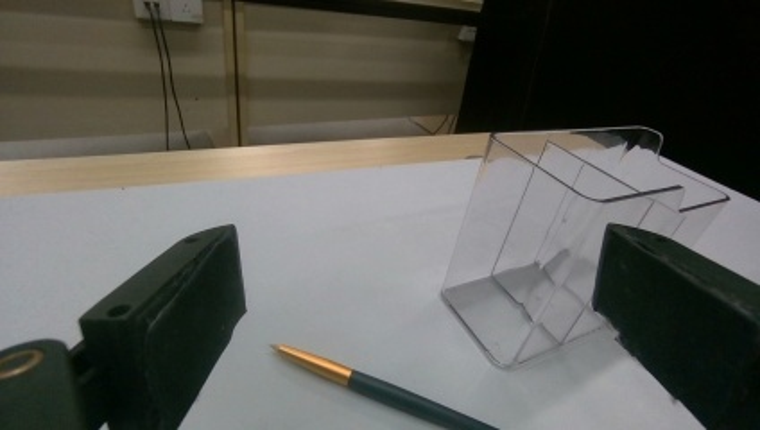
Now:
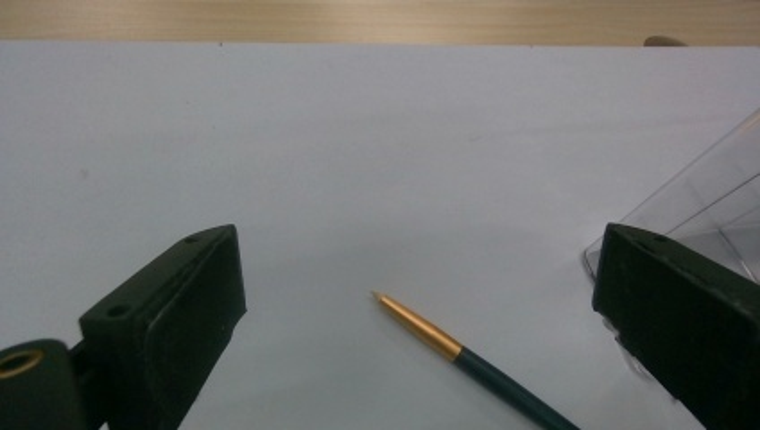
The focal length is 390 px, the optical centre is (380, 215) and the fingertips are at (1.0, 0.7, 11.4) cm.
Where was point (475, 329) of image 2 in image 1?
[363, 358]
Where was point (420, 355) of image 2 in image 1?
[318, 387]
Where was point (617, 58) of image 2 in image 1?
[445, 166]
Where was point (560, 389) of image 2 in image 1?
[441, 390]
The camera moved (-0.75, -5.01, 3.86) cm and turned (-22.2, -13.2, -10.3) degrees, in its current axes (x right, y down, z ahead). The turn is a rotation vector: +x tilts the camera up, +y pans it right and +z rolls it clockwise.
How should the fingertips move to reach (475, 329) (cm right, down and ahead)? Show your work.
In image 1: (363, 358)
Lens distortion: small
With the camera's turn undone = (363, 358) rotated by (22.2, 13.2, 10.3) degrees = (442, 205)
Disparity in y = 205 - 329 = -124 px
Pixels from centre = 205 - 215 = -10 px
Depth = (focal length * move down - pixels from centre * move ahead) / disparity = (390 * (-5.01) - (-10) * 3.86) / (-124) = (-1953.9 - (-38.6)) / (-124) = -1915.3 / (-124) = 15.4 cm
Right of the camera = (x - centre x) * depth / focal length = (475 - 380) * 15.4 / 390 = 3.8 cm
Down from the camera = (y - centre y) * depth / focal length = (329 - 215) * 15.4 / 390 = 4.5 cm
Offset = (right, down, depth) - fingertips = (3.8, 4.5, 15.4) - (1.0, 0.7, 11.4) = (2.8, 3.8, 4.0) cm
Between the fingers? no
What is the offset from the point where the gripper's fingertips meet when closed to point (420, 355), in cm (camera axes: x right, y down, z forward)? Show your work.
In image 1: (318, 387)
Lens distortion: small
With the camera's turn undone = (318, 387) rotated by (22.2, 13.2, 10.3) degrees = (396, 220)
Disparity in y = 220 - 355 = -135 px
Pixels from centre = 220 - 215 = 5 px
Depth = (focal length * move down - pixels from centre * move ahead) / disparity = (390 * (-5.01) - 5 * 3.86) / (-135) = (-1953.9 - 19.3) / (-135) = -1973.2 / (-135) = 14.6 cm
Right of the camera = (x - centre x) * depth / focal length = (420 - 380) * 14.6 / 390 = 1.5 cm
Down from the camera = (y - centre y) * depth / focal length = (355 - 215) * 14.6 / 390 = 5.2 cm
Offset = (right, down, depth) - fingertips = (1.5, 5.2, 14.6) - (1.0, 0.7, 11.4) = (0.5, 4.5, 3.2) cm
Between the fingers? no
